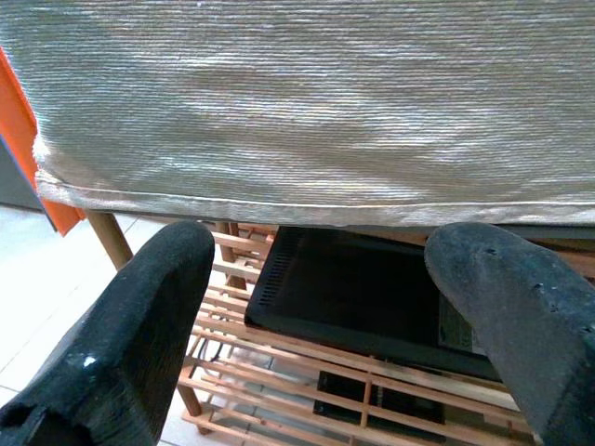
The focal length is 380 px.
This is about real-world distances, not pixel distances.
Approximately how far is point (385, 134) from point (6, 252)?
111.1cm

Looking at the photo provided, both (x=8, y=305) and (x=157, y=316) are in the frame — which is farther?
(x=8, y=305)

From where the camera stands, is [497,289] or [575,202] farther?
[575,202]

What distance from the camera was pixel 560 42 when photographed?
0.478 feet

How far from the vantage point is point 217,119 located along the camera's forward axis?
20.3cm

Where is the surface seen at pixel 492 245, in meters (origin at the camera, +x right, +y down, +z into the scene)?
(0.043, 0.007, 0.080)

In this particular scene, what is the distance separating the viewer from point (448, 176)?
0.203 meters

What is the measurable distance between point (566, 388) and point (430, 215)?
0.555ft

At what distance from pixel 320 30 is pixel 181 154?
0.362 feet

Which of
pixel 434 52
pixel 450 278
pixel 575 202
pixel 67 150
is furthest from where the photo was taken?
pixel 67 150

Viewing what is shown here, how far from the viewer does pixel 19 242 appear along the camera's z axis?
97.7 cm

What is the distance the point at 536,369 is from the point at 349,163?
0.154 metres

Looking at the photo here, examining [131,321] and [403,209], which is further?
[403,209]

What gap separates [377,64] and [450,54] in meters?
0.030

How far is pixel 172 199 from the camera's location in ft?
0.820

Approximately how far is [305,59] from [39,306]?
95.5cm

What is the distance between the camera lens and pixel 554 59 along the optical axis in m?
0.150

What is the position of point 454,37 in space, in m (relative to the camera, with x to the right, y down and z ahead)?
(0.066, -0.073, 0.153)

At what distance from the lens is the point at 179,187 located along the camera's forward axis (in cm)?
24.5

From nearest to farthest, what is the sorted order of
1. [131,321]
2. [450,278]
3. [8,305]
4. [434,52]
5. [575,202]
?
[131,321] < [450,278] < [434,52] < [575,202] < [8,305]

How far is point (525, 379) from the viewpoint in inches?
2.76

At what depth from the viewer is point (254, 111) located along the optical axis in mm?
194

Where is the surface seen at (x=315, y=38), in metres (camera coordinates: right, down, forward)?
(0.009, -0.079, 0.166)
